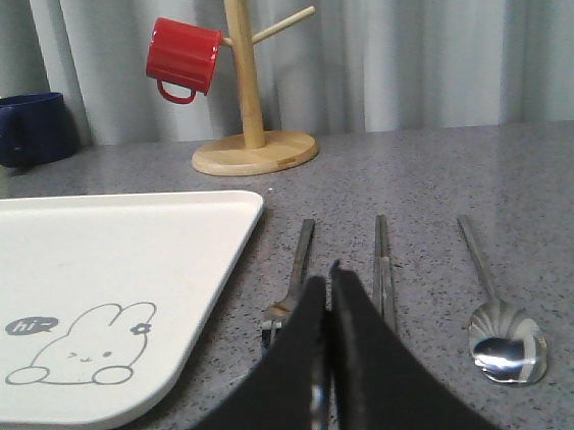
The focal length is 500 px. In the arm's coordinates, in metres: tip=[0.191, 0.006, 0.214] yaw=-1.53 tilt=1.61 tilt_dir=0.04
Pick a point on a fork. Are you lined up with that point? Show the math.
Fork: pixel (277, 313)
Where the gripper would land if lowered vertically: below the picture
Offset right in the picture: about -0.037 m
Offset up in the picture: about 0.141 m
Picture right, in the arm's axes = (cos(yaw), sin(yaw)) = (cos(-1.53), sin(-1.53)) = (0.041, -0.999)
Picture up, in the arm's axes = (-sin(yaw), cos(yaw)) = (0.999, 0.041)
Move = offset right * picture right + offset up * picture up = -0.037 * (0.041, -0.999) + 0.141 * (0.999, 0.041) = (0.139, 0.043) m
Goal = tip + move = (0.191, 0.006) + (0.139, 0.043) = (0.330, 0.049) m
Distance to move = sqrt(0.139^2 + 0.043^2) = 0.145 m
Lined up (within 0.02 m)? 0.145 >= 0.02, so no
